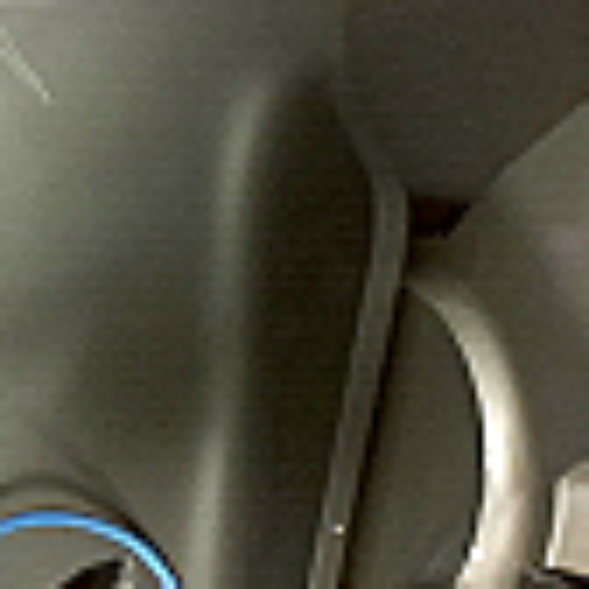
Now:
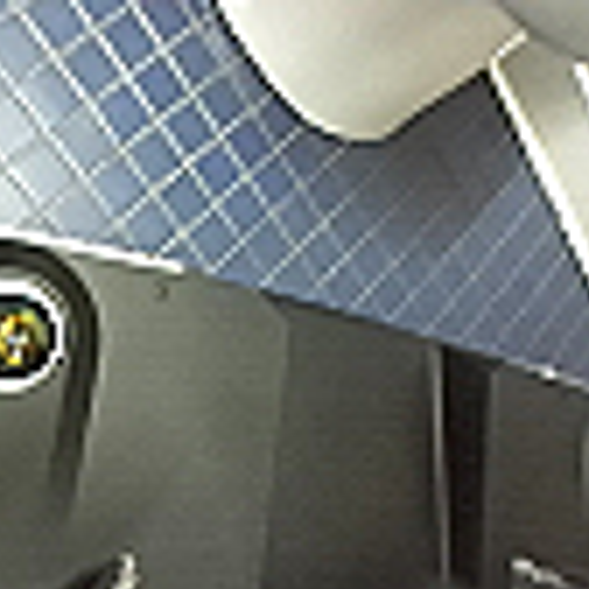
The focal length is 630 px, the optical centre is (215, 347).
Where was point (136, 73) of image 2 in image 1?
out of view
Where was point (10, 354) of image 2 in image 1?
out of view
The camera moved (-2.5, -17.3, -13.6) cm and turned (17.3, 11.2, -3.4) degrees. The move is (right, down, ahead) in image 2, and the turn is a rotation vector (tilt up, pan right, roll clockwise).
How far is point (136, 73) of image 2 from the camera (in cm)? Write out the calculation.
Same point in image 1: out of view, so can't triangulate
Depth by eye ≈ 60.5 cm
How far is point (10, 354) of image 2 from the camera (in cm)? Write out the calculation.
Same point in image 1: out of view, so can't triangulate
Depth by eye ≈ 31.2 cm
